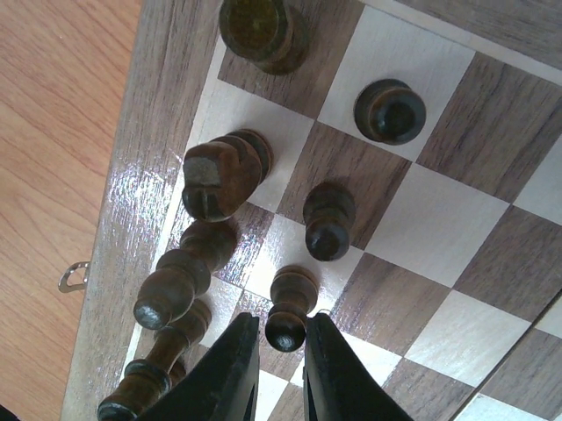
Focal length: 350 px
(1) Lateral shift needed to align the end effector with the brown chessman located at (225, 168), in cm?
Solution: 1.2 cm to the left
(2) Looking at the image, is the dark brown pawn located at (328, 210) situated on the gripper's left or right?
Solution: right
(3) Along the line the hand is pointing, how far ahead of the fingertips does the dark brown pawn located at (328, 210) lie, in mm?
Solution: roughly 6 mm
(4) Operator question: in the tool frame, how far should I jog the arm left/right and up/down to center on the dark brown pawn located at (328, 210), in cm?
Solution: 1.1 cm to the right, 3.4 cm up
